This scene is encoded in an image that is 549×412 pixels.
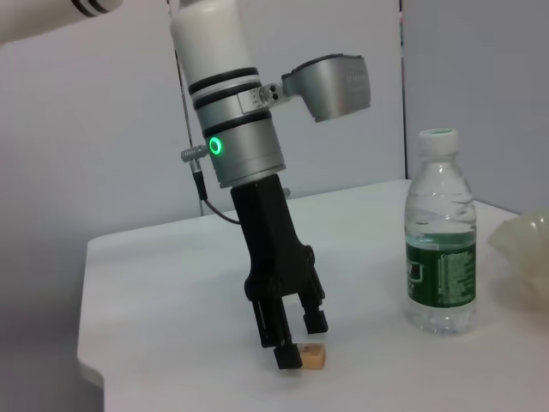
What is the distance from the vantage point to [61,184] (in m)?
0.853

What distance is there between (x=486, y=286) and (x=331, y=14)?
0.559m

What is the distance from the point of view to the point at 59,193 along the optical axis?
856 millimetres

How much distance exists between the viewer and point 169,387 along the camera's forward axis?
1.428ft

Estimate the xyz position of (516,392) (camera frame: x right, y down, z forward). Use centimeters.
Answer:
(17.3, 13.6, 38.4)

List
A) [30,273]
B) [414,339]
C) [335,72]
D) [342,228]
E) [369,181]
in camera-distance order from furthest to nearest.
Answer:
[369,181] > [30,273] > [342,228] > [414,339] > [335,72]

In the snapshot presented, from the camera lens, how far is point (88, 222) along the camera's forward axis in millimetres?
880

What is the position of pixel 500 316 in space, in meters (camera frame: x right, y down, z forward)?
(0.206, 0.102, 0.489)

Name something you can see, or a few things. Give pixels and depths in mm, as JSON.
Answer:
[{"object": "small tan eraser", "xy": [313, 355], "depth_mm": 433}]

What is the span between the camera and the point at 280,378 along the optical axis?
43.0 cm

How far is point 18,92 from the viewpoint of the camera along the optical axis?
0.804 meters

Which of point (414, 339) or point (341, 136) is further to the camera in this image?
point (341, 136)

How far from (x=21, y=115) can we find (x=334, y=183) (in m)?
0.542

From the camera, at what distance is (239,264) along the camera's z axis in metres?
0.679

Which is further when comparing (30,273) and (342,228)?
(30,273)

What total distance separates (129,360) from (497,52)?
0.618 m

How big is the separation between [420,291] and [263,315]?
148 millimetres

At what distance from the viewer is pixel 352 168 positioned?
98.8cm
